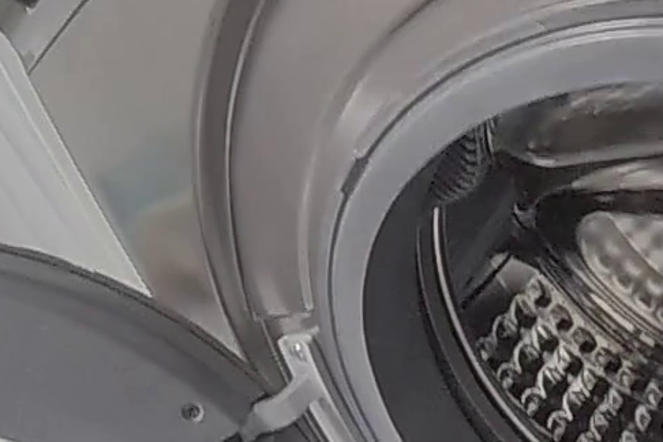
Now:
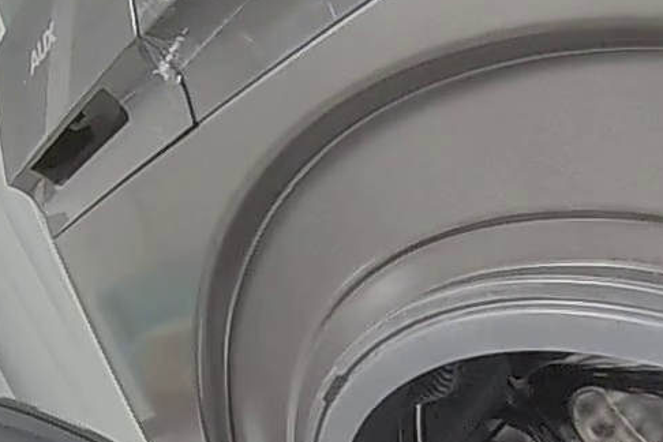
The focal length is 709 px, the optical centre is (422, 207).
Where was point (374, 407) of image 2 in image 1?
[398, 192]
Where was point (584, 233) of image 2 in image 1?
out of view
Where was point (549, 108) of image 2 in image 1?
out of view
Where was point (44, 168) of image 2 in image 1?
out of view
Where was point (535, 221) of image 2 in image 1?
out of view
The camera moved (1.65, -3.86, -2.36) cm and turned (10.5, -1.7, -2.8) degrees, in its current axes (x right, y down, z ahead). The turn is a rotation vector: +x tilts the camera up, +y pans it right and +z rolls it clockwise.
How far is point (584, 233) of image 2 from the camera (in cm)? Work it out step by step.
Match in image 1: out of view, so can't triangulate
Depth by eye ≈ 19.5 cm
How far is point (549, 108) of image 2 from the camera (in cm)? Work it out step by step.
Match in image 1: out of view, so can't triangulate
Depth by eye ≈ 18.5 cm
